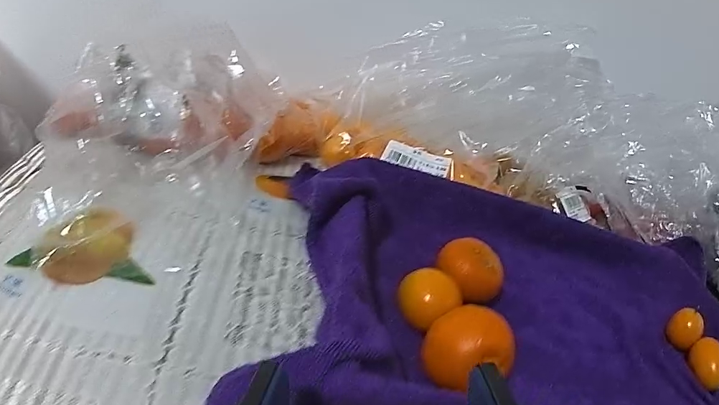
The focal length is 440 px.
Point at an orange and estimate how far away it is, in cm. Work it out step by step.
Location: (471, 337)
Edges: (422, 362), (512, 331)
Size in pixels = √((512 - 422)² + (362 - 331)²) = 95 px
Real size ≈ 4.3 cm
Depth = focal length · real size / size in pixels = 440 · 4.3 / 95 = 19.9 cm
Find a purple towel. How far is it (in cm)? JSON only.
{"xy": [586, 301], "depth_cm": 30.6}
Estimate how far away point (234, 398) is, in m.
0.142
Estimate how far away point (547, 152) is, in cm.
40.3
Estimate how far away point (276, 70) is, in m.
0.408
